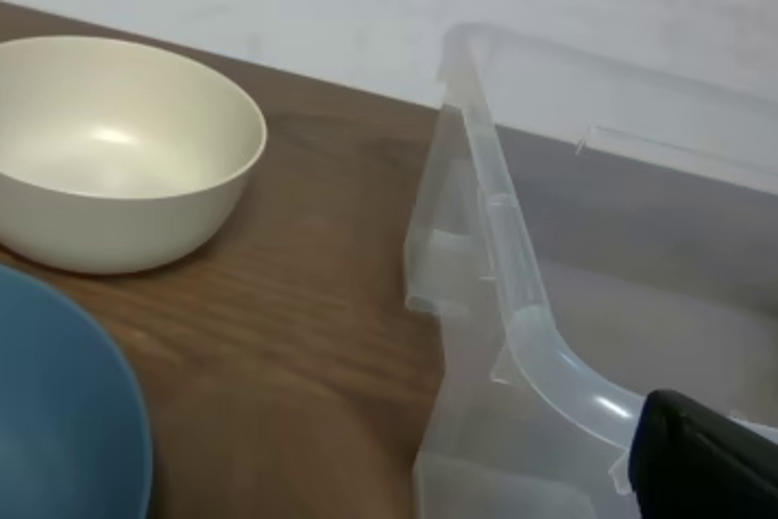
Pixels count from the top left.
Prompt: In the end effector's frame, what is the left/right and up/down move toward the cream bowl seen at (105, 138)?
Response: left: 11.2cm; down: 9.9cm

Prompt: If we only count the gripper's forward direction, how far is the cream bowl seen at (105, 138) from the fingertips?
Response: 34.2cm

